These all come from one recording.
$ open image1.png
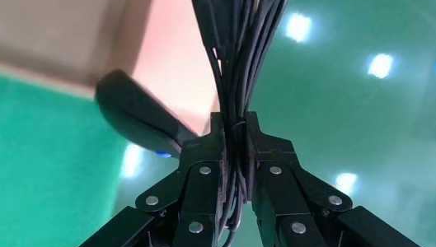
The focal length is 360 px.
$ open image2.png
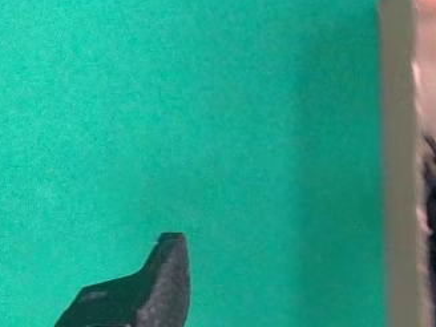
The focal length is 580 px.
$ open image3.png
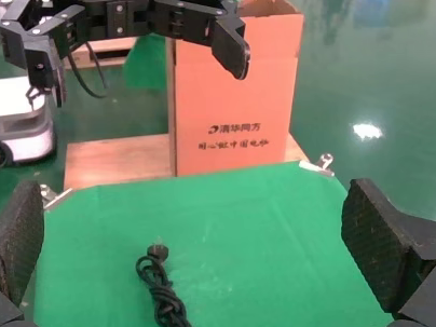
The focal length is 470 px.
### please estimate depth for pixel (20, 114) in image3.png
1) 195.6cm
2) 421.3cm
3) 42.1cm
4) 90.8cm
1)

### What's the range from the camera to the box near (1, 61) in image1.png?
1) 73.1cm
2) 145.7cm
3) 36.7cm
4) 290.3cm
3)

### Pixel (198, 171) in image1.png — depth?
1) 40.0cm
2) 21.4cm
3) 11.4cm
3)

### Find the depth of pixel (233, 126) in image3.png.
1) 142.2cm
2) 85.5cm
1)

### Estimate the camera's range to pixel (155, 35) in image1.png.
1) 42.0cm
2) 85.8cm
1)

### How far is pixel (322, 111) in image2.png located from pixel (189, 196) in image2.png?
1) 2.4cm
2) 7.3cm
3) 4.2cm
2)

